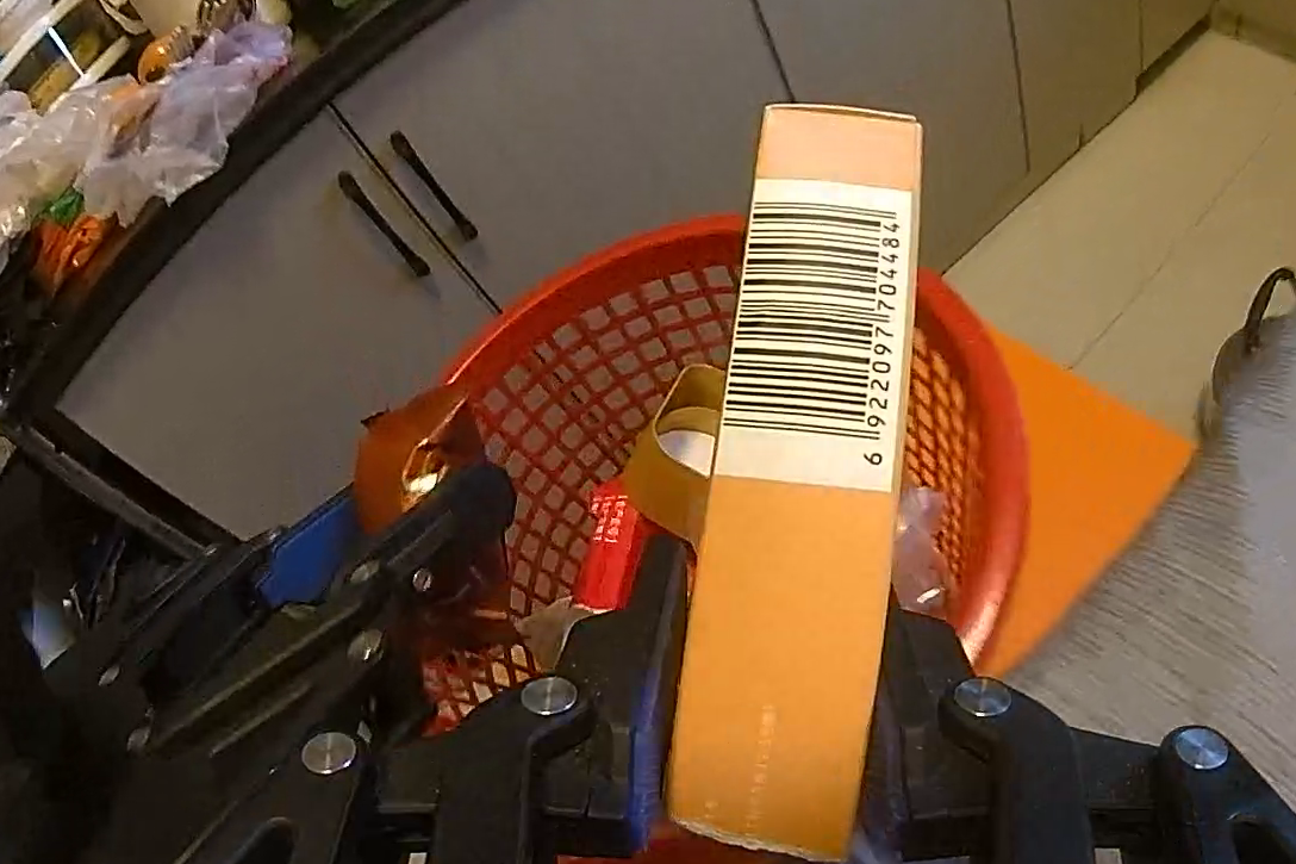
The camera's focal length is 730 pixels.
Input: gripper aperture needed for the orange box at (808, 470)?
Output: ~2 cm
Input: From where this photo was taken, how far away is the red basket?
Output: ~28 cm
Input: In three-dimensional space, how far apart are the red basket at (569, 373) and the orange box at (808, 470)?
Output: ~21 cm
